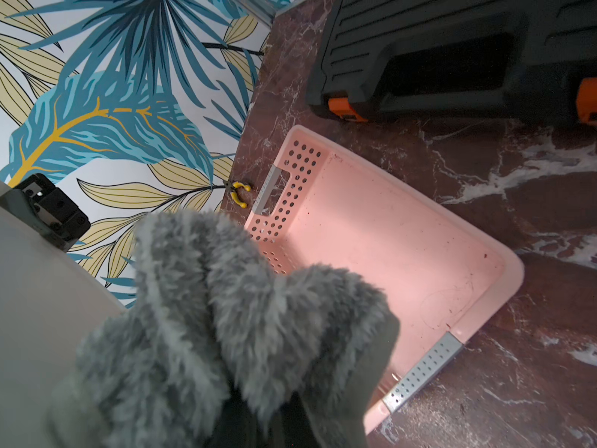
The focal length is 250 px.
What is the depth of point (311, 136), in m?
0.349
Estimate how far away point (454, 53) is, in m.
0.232
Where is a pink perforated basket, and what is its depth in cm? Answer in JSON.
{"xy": [348, 218], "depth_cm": 36.3}
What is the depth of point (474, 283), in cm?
23.7
